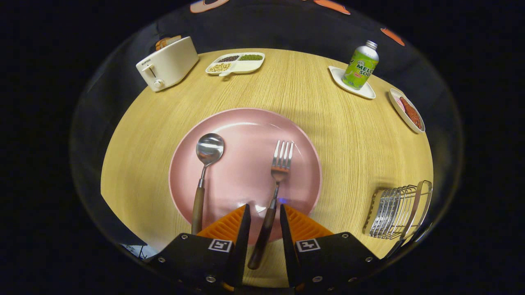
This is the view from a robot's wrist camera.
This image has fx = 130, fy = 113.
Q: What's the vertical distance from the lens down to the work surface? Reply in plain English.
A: It's 18.9 cm up.
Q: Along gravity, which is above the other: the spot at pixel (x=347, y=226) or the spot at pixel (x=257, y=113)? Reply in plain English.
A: It's the spot at pixel (x=257, y=113).
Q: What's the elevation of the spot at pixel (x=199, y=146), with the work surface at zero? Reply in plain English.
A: Its height is 2.0 cm.
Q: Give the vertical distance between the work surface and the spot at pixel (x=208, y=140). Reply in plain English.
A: Its height is 2.0 cm.
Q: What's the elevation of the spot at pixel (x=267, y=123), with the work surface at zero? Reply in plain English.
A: It's 1.5 cm up.
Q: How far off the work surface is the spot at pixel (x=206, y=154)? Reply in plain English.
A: It's 1.7 cm up.
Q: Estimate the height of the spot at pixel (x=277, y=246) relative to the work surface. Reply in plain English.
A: Its height is 0.0 cm.
